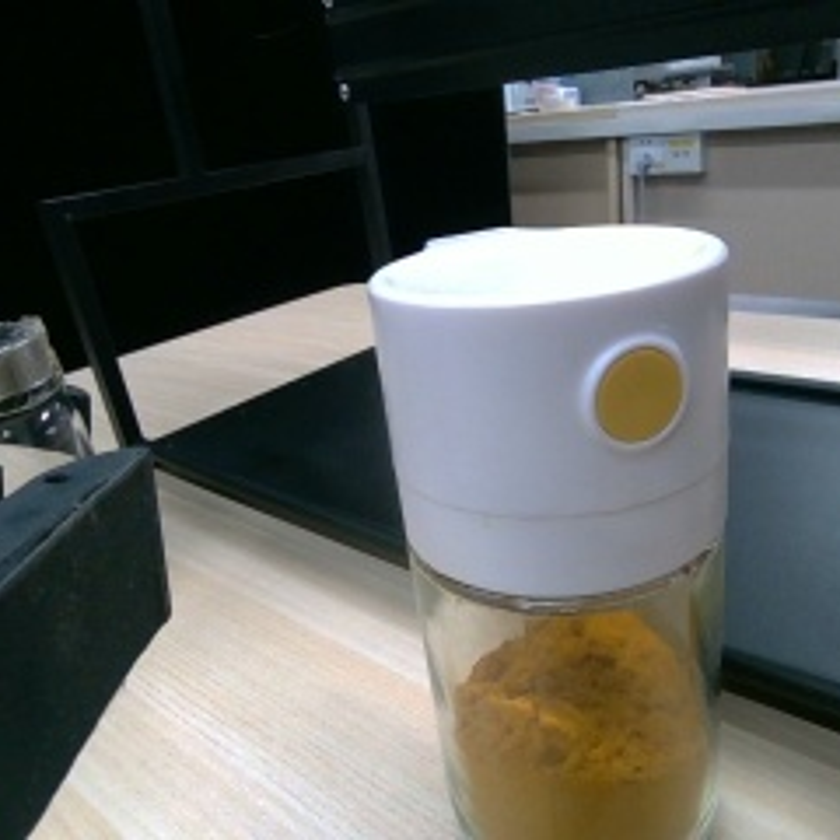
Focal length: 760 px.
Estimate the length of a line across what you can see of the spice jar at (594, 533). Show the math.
Real size: about 5.7 cm
Edges: (407, 533), (722, 533)
Size in the image = 722 - 407 = 315 px
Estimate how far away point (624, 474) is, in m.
0.122
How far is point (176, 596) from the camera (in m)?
0.293
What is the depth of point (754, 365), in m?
0.455
